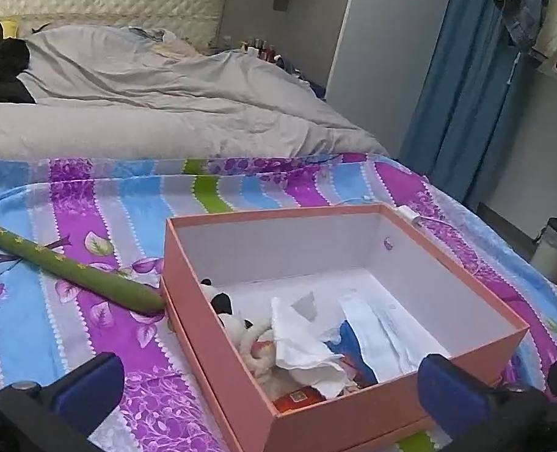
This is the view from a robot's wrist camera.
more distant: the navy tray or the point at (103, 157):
Can't see any navy tray.
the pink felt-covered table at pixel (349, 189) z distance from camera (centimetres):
Not in view.
